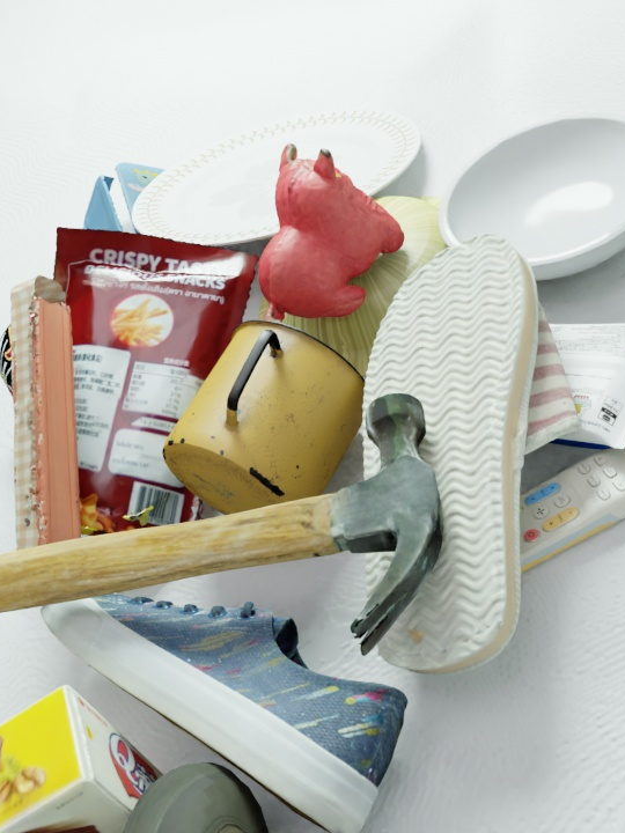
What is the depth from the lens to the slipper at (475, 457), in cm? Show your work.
Edge pixels: (461, 243), (428, 672)
Physical size parallel to the image plane ≈ 23.3 cm
Apparent size = √((461 − 428)² + (672 − 243)²) = 430 px
Focal length ≈ 1060 px
Distance from the camera = focal length × physical size / apparent size = 1060 × 23.3 / 430 = 57.4 cm
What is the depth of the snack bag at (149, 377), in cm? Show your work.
Edge pixels: (153, 236), (153, 525)
Physical size parallel to the image plane ≈ 18.9 cm
Apparent size = 525 − 236 = 289 px
Distance from the camera = focal length × physical size / apparent size = 1060 × 18.9 / 289 = 69.3 cm
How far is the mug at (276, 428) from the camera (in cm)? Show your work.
Edge pixels: (323, 343), (216, 511)
Physical size parallel to the image plane ≈ 11.9 cm
Apparent size = √((323 − 216)² + (511 − 343)²) = 199 px
Distance from the camera = focal length × physical size / apparent size = 1060 × 11.9 / 199 = 63.4 cm
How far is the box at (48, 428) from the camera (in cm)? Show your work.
Edge pixels: (42, 277), (48, 543)
Physical size parallel to the image plane ≈ 16.2 cm
Apparent size = √((48 − 42)² + (543 − 277)²) = 266 px
Distance from the camera = focal length × physical size / apparent size = 1060 × 16.2 / 266 = 64.6 cm
